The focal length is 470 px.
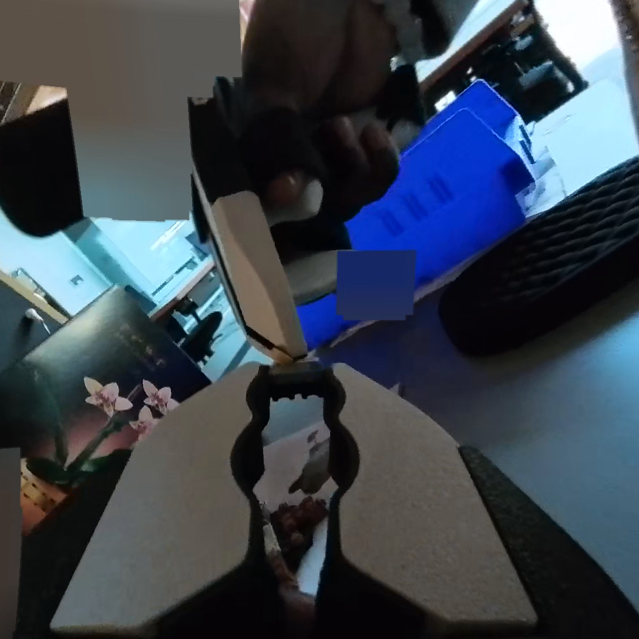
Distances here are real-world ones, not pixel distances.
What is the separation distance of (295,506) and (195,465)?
22.5cm

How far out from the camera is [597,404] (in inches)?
8.50

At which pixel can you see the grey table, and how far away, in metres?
(584,447), 0.200 metres

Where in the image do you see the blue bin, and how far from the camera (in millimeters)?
(431, 215), 417 millimeters

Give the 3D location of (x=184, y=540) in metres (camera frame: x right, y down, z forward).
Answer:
(-0.022, 0.036, 0.069)

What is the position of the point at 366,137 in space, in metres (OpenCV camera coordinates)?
(0.019, -0.073, 0.218)

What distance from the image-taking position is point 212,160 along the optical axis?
164mm

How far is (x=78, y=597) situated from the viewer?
60mm

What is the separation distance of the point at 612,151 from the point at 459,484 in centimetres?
44.3

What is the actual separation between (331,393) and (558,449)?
0.462 feet

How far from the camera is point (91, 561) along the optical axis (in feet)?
0.214

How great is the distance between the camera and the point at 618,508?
0.551ft

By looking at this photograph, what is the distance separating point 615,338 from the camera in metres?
0.247

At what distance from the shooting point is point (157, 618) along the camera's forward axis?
57 mm

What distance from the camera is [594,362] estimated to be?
0.241 m

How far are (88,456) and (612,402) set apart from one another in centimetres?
31.6
